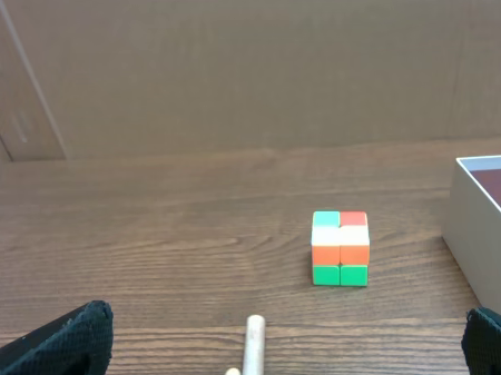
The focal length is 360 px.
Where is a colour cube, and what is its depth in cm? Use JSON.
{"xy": [340, 228], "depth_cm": 32.1}
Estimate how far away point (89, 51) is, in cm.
53.3
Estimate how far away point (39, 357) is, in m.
0.07
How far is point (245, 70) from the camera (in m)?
0.54
